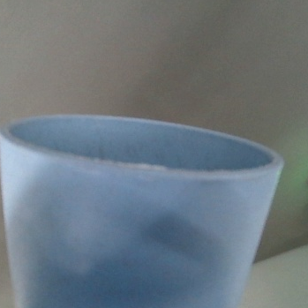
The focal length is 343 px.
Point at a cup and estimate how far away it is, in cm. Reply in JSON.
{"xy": [133, 266], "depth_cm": 8.2}
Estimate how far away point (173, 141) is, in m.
0.152
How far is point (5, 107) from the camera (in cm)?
53.9
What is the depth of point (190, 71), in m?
0.472
